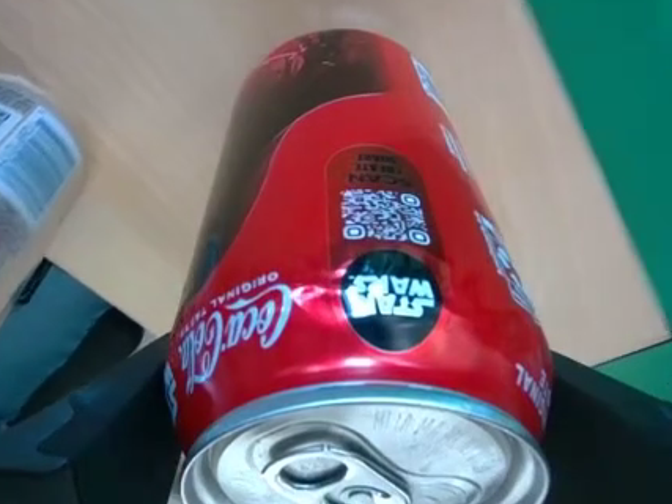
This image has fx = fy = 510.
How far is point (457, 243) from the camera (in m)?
0.08
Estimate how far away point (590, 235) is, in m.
0.20
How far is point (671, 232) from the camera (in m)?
0.24
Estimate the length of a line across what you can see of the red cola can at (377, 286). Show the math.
Actual size ~ 5.5 cm
Edge pixels: (186, 286), (521, 286)
Size in the image = 521 - 186 = 335 px
